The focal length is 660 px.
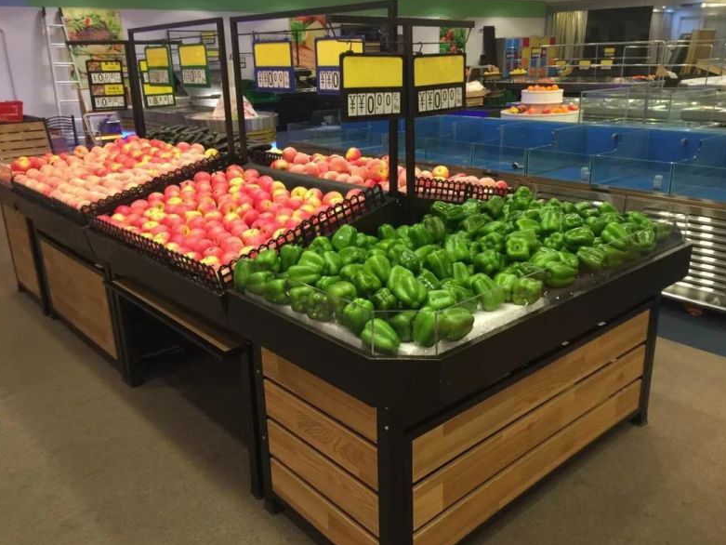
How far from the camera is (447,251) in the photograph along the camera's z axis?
8.11ft

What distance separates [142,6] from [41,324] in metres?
10.2

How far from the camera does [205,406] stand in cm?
348

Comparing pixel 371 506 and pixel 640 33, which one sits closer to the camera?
pixel 371 506

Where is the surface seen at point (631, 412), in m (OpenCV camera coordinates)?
(1.27, 0.66, 3.11)

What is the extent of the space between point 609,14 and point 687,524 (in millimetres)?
19540

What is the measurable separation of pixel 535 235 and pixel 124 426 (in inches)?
87.3

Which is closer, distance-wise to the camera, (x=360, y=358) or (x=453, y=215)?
(x=360, y=358)

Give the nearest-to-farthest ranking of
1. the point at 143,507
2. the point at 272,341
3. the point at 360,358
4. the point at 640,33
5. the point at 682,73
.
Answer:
the point at 360,358, the point at 272,341, the point at 143,507, the point at 682,73, the point at 640,33

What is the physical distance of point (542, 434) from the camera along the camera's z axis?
257 centimetres

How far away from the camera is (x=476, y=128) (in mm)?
7184

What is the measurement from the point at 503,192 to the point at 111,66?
3.45 metres

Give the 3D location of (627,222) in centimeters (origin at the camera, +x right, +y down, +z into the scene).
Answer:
(114, -21, 282)

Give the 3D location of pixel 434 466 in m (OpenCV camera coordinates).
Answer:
(0.23, 0.62, 2.12)

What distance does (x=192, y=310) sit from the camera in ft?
9.04

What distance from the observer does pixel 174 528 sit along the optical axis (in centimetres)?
257

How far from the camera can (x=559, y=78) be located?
14.4m

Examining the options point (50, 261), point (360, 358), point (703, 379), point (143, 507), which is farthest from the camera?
point (50, 261)

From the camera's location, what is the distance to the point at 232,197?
344 cm

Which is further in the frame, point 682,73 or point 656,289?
point 682,73

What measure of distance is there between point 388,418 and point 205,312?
3.28 feet

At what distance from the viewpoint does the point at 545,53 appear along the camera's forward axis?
20.6 m

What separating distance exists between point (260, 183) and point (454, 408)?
1.99m
